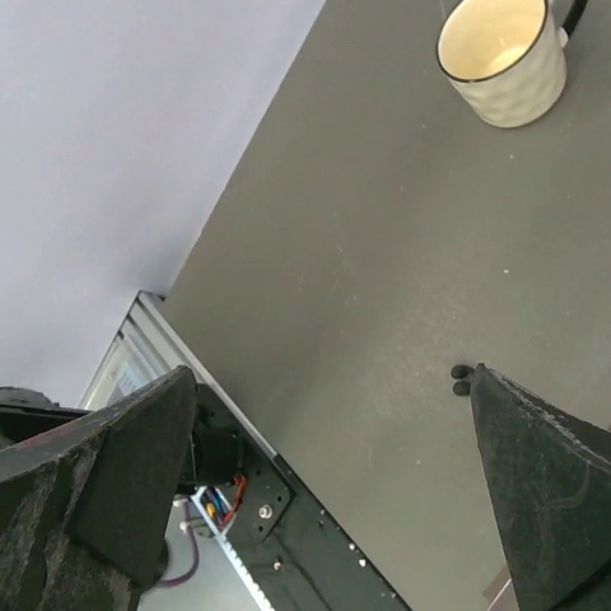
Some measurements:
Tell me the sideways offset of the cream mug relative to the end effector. right: 14.0 cm
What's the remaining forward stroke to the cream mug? 37.1 cm
